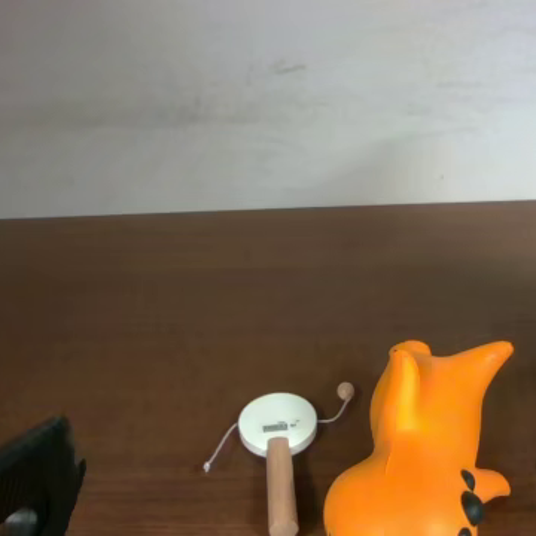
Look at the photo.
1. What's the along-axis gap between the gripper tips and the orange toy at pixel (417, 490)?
0.073 m
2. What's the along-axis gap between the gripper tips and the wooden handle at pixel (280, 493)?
0.107 m
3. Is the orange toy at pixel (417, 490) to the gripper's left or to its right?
right
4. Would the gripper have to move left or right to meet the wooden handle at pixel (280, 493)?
left
